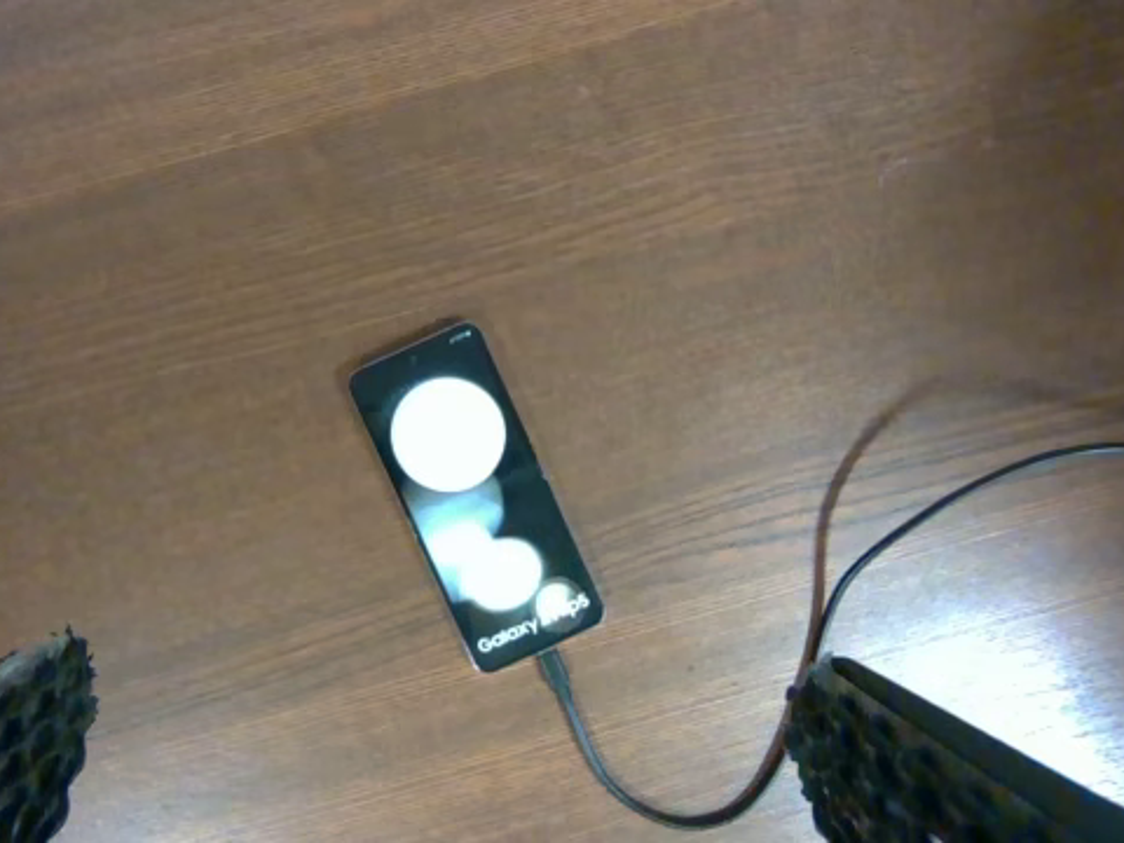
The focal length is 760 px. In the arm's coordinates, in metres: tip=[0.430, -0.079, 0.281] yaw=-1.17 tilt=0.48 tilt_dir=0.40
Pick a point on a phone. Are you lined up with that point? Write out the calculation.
Phone: at (434, 401)
Spot straight below the gripper: (454, 506)
Error right in the picture ~ -0.011 m
Error up in the picture ~ 0.051 m
Picture right, in the arm's axes = (cos(yaw), sin(yaw)) = (cos(-1.17), sin(-1.17)) = (0.390, -0.921)
Picture up, in the arm's axes = (-sin(yaw), cos(yaw)) = (0.921, 0.390)
Move = error right * picture right + error up * picture up = -0.011 * (0.390, -0.921) + 0.051 * (0.921, 0.390) = (0.043, 0.030) m
Target = tip + move = (0.430, -0.079) + (0.043, 0.030) = (0.473, -0.049) m
Length of the move = sqrt(0.043**2 + 0.030**2) = 0.052 m
Lined up (within 0.02 m)? 0.052 >= 0.02, so no
